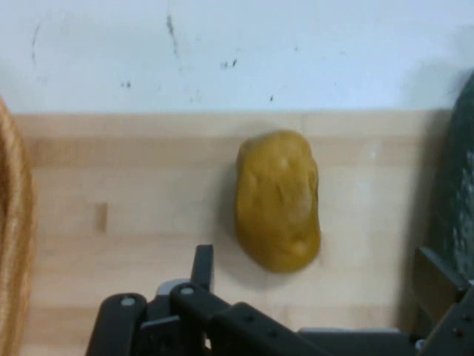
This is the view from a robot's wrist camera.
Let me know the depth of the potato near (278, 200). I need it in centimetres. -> Somewhere near 27.2 cm.
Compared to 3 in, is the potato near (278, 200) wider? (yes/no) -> No
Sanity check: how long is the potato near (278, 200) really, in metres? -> About 0.091 m, I think.
